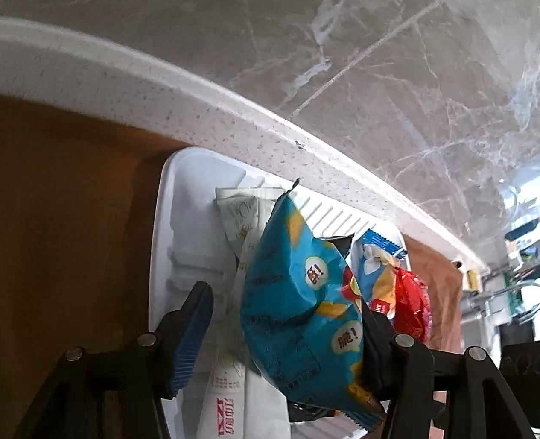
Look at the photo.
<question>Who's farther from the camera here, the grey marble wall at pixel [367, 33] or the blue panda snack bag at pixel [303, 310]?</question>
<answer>the grey marble wall</answer>
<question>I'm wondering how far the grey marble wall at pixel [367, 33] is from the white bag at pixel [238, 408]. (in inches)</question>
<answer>9.2 inches</answer>
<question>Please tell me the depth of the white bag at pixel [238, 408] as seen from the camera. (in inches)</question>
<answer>4.7 inches</answer>
